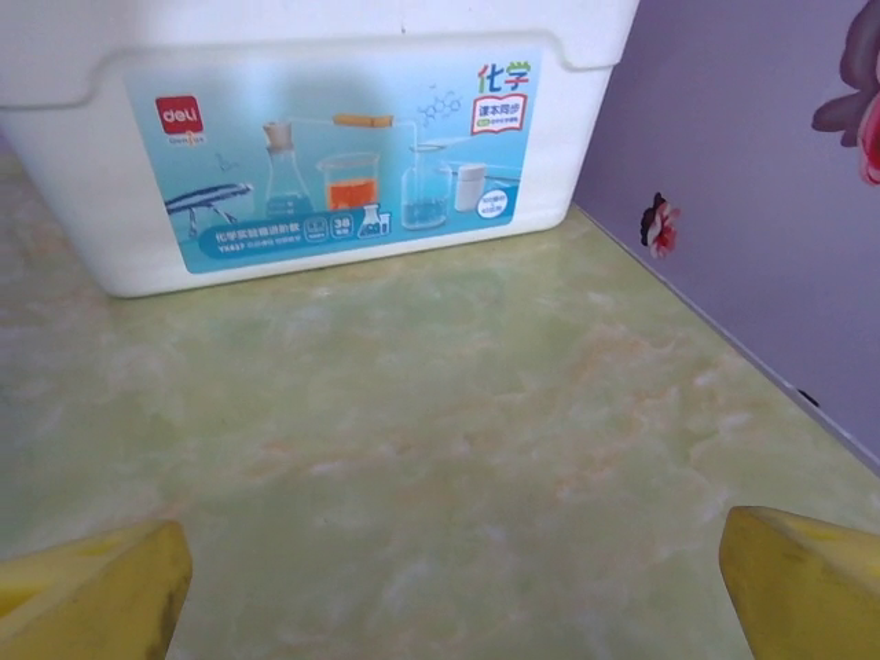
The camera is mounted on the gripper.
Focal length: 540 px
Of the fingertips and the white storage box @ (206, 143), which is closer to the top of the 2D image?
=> the white storage box @ (206, 143)
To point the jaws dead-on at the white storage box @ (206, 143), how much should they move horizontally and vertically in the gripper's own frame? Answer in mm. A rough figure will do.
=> 104 mm left, 49 mm up
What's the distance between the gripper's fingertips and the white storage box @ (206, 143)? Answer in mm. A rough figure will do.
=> 207 mm
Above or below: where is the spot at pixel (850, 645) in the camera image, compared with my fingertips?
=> below
